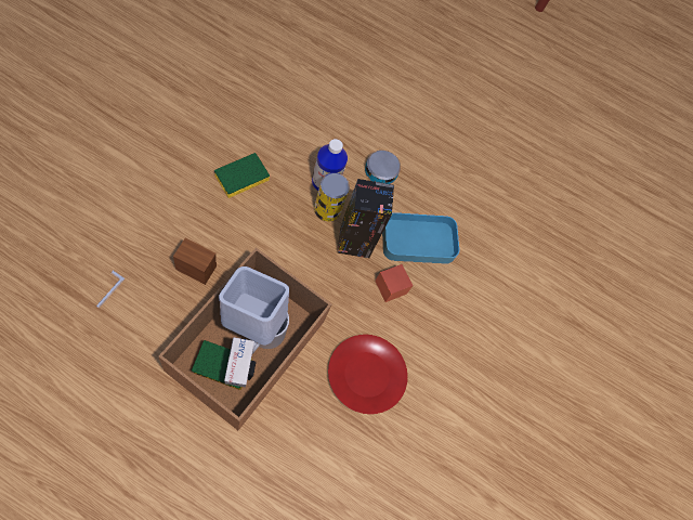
Query: Depth of the box at pixel (365, 218) from the viewer in m?
Result: 1.32
Query: what is distance of the sponge at pixel (242, 174) to the camera
In m, please.
Result: 1.50
Query: How far does the cube at pixel (393, 283) lie from the point of view of this shot in m?
Result: 1.42
Query: Estimate the camera's range to the bottle at pixel (329, 161). In m, please.
Result: 1.44
Query: Given the spot at (201, 264) and the spot at (642, 215), return the one farther from the camera.
Result: spot at (642, 215)
Query: Out of the spot at (252, 181) and the spot at (289, 358), which one is the farther away?
Result: spot at (252, 181)
Query: How far is the spot at (494, 463) from where the picture was taken in m?
Result: 1.35
Query: What's the range from the camera to the spot at (617, 504) in m?
Result: 1.37
